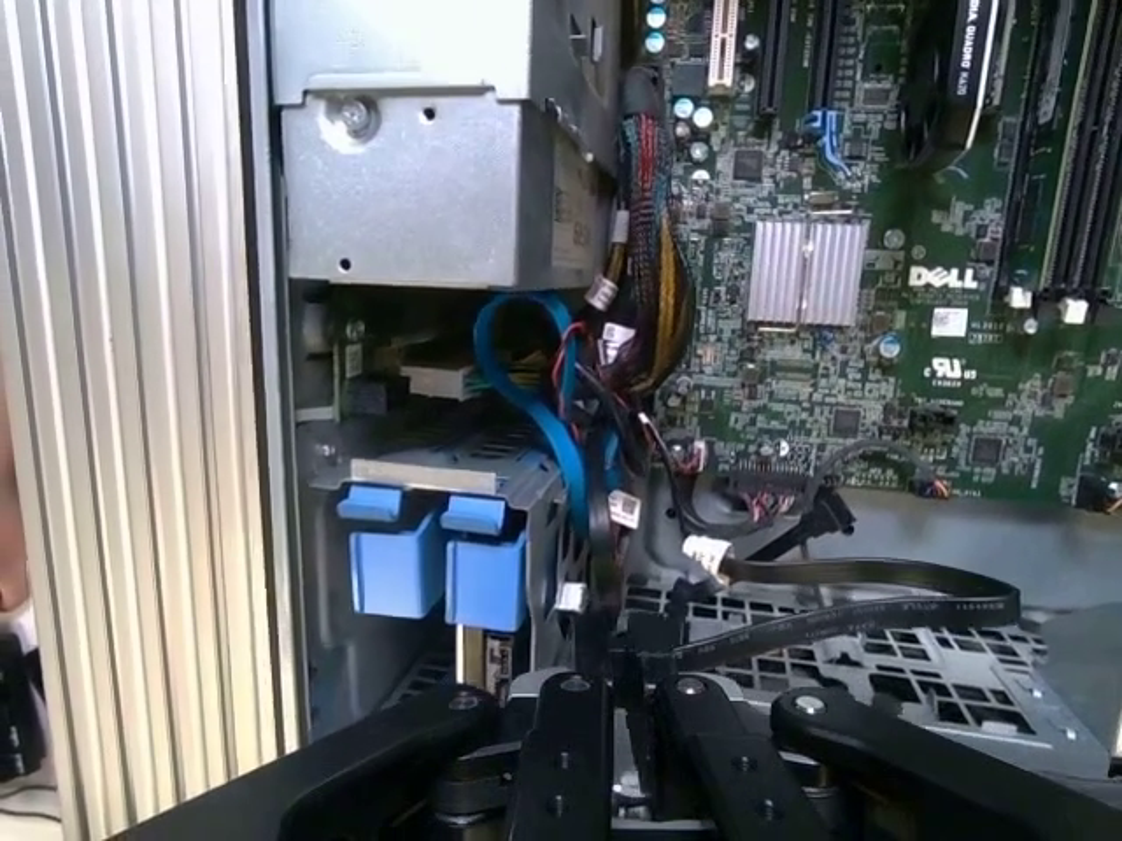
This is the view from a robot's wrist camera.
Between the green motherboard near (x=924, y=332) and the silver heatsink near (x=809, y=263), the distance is 57 mm.
